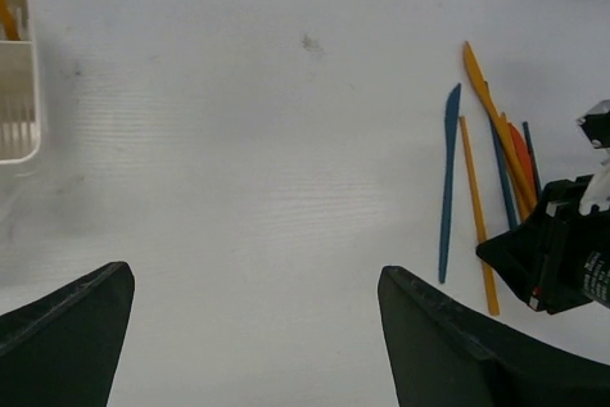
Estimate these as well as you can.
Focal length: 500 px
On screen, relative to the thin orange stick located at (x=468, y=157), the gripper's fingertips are lower.
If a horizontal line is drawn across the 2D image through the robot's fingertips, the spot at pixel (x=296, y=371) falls below it.
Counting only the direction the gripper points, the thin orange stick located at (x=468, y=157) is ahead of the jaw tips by 25.9 centimeters.
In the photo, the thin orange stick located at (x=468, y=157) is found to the right of the gripper.
